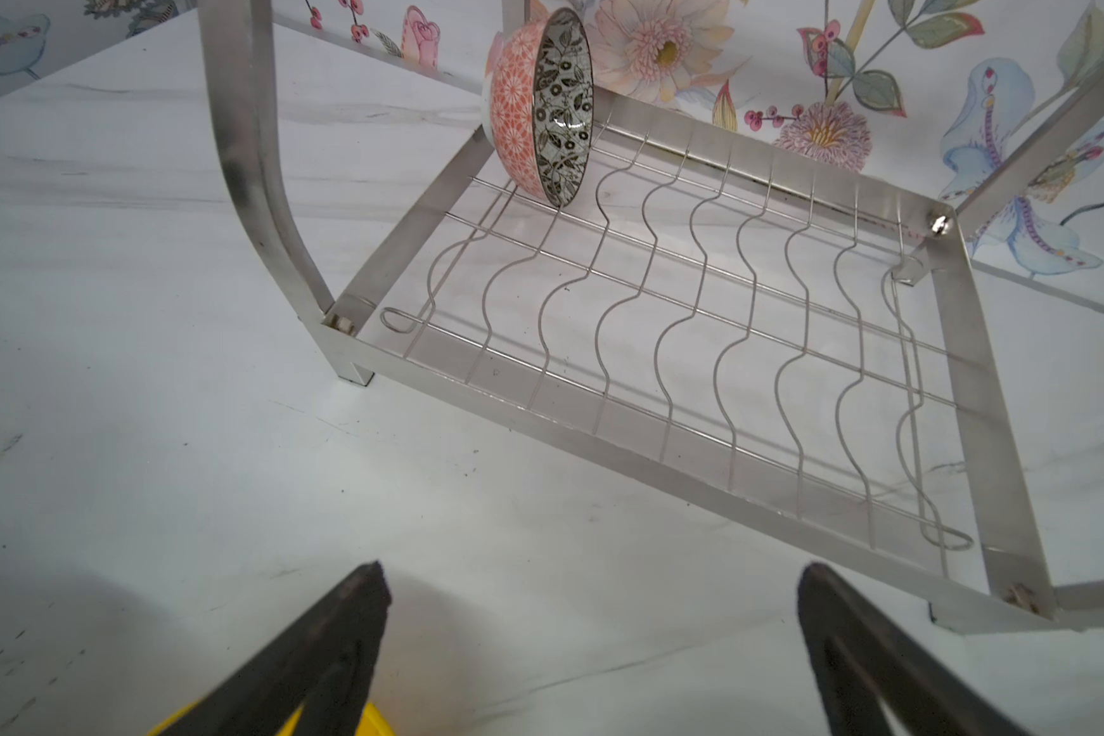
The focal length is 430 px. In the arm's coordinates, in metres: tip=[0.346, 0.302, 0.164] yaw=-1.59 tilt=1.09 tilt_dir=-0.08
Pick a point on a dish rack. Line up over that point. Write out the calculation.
Dish rack: pixel (724, 328)
Where the gripper would land: (555, 640)
Gap right in the picture ≈ 0.114 m
Gap up in the picture ≈ 0.185 m
Picture right, in the arm's axes = (cos(yaw), sin(yaw)) = (cos(-1.59), sin(-1.59)) = (-0.019, -1.000)
Picture up, in the arm's axes = (-sin(yaw), cos(yaw)) = (1.000, -0.019)
Move = gap right · picture right + gap up · picture up = 0.114 · (-0.019, -1.000) + 0.185 · (1.000, -0.019) = (0.183, -0.118) m
Target = tip + move = (0.346, 0.302) + (0.183, -0.118) = (0.529, 0.184) m
Distance to move = √(0.183² + (-0.118)²) = 0.218 m
Lined up to begin with (within 0.02 m)? 0.218 ≥ 0.02, so no
